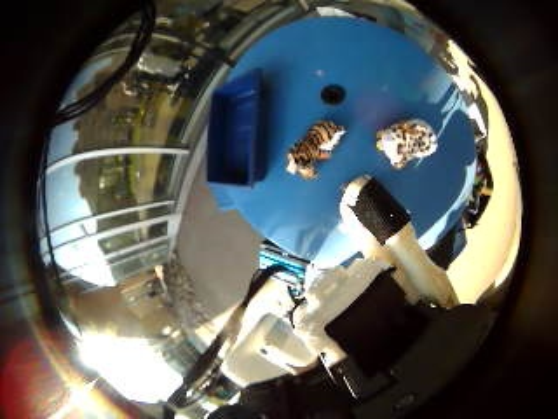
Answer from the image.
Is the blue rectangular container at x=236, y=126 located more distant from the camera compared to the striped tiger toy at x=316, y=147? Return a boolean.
True

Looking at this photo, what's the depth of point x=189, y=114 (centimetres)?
127.1 centimetres.

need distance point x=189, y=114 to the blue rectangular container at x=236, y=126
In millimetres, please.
1526 millimetres.

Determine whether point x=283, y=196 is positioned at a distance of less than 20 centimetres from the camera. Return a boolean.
False

